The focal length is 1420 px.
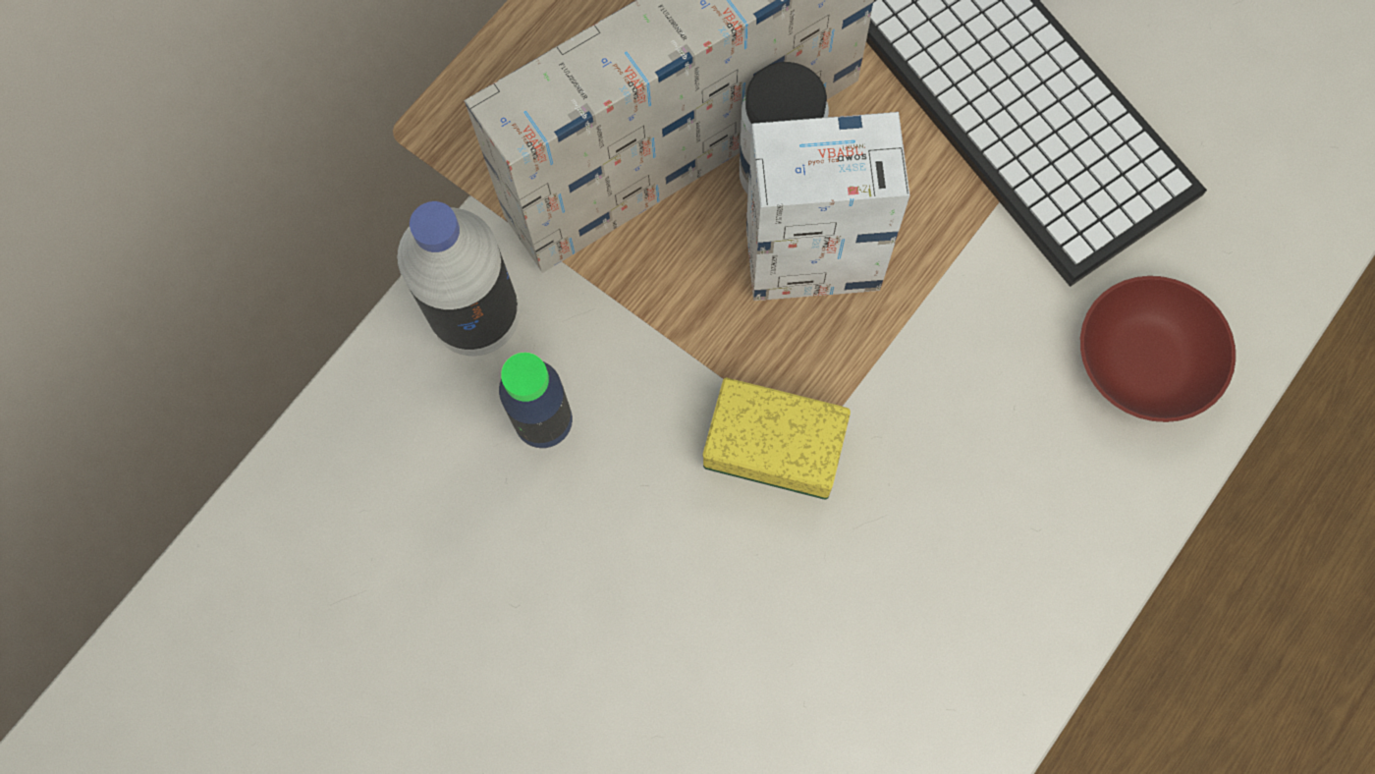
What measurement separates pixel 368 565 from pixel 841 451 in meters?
0.346

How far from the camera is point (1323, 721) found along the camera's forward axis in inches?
71.97

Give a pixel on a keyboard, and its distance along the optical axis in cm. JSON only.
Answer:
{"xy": [1035, 124], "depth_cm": 108.8}

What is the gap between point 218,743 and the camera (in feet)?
3.215

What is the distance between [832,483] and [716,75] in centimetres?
29.1

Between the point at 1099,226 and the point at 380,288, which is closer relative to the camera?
the point at 1099,226

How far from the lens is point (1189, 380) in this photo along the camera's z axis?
3.403ft

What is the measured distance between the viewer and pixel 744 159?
1.041 meters

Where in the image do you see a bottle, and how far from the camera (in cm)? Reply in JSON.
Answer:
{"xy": [534, 401], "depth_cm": 94.9}

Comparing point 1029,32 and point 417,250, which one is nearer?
point 417,250

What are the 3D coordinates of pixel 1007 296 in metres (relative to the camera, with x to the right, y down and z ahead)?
(0.240, -0.068, 1.066)

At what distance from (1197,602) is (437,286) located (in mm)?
1304

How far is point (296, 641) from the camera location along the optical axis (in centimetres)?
99.9

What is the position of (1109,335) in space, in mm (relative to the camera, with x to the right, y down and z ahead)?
(311, -38, 1049)

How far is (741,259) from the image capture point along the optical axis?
42.42 inches

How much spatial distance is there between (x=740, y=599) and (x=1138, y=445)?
0.311 m

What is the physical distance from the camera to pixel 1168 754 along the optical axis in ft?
5.968

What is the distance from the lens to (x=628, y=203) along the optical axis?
1060 millimetres

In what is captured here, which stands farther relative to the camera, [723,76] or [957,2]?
[957,2]
